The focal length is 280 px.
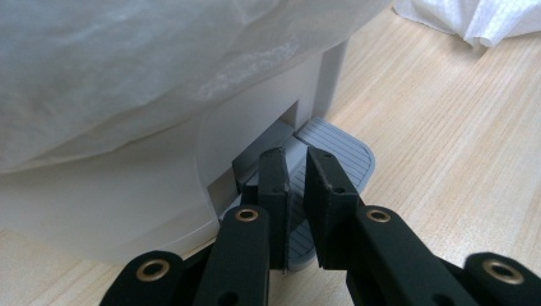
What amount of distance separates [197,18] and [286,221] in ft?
0.183

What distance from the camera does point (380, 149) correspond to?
0.140 metres

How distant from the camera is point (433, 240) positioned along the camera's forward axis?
0.368 feet

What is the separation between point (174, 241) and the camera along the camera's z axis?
83mm

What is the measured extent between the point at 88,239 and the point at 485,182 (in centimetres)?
15.6

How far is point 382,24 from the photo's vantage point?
0.211 m

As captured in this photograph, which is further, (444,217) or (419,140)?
(419,140)

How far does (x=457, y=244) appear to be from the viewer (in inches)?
4.37

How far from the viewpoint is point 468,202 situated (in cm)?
12.2

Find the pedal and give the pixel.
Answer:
(334, 153)

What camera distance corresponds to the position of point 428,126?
149 mm

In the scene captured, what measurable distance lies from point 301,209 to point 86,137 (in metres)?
0.075

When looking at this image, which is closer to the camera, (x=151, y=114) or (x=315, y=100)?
(x=151, y=114)

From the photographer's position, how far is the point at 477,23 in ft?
0.565

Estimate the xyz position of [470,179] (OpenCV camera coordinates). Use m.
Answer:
(0.093, 0.012, 0.129)

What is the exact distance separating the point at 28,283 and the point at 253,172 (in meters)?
0.099

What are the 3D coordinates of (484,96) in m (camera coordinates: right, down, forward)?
(0.125, -0.033, 0.161)

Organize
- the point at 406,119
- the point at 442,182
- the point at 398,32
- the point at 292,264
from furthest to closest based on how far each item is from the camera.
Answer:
the point at 398,32
the point at 406,119
the point at 442,182
the point at 292,264
